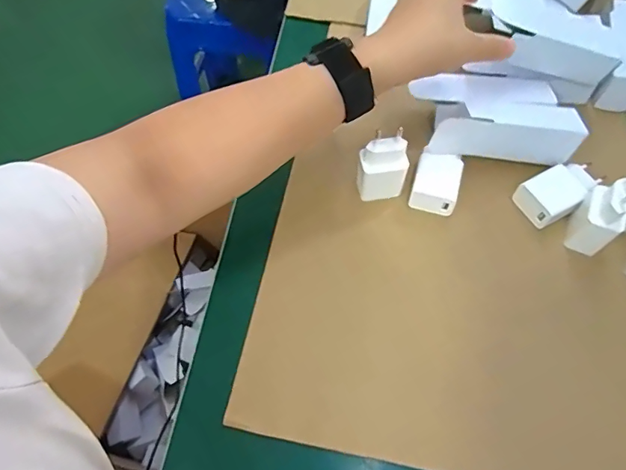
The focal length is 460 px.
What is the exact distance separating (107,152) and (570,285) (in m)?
0.384

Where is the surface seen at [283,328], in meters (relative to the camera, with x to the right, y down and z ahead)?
(-0.025, 0.080, 0.388)

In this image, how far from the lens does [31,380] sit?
0.715ft

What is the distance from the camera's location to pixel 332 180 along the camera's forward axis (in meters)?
0.435

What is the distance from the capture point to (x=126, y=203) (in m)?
0.301

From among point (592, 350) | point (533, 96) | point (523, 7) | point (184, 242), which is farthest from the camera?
point (184, 242)

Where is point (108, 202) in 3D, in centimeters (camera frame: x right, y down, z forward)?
(-13.2, -2.1, 29.4)

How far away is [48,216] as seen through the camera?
0.222 meters

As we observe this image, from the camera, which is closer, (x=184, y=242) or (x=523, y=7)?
(x=523, y=7)

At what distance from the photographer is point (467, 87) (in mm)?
437

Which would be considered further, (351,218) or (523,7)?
(523,7)

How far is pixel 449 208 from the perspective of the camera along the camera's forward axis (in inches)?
15.76

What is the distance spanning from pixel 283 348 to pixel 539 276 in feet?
0.764

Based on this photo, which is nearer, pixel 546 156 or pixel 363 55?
pixel 363 55

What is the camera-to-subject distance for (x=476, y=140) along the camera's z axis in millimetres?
401

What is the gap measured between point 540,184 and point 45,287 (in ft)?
1.234

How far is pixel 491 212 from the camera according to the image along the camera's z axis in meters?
0.410

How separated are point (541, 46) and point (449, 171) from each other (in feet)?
0.521

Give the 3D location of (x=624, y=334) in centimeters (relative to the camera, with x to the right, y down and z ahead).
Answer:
(25.9, 8.3, 38.0)

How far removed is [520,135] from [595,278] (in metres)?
0.139

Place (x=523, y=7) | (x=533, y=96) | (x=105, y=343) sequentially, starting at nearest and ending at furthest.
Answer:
(x=533, y=96)
(x=523, y=7)
(x=105, y=343)

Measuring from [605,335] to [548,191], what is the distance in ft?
0.424

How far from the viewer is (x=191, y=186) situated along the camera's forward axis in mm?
319
